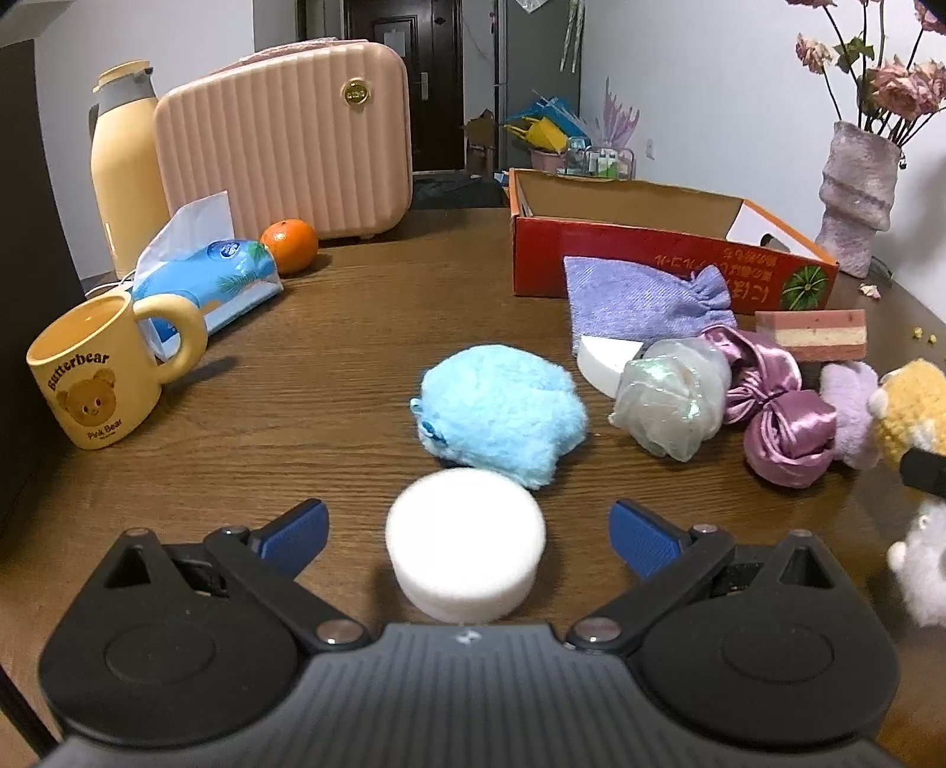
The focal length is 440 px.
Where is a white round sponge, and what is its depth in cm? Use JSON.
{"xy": [466, 544], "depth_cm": 15.3}
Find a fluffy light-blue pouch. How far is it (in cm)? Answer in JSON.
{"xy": [503, 414], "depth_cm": 20.3}
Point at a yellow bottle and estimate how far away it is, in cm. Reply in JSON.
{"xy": [128, 166], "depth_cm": 37.4}
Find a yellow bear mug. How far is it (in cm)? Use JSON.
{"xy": [101, 378], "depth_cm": 20.9}
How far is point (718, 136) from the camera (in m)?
1.095
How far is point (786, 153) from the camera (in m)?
0.798
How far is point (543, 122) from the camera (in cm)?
223.5
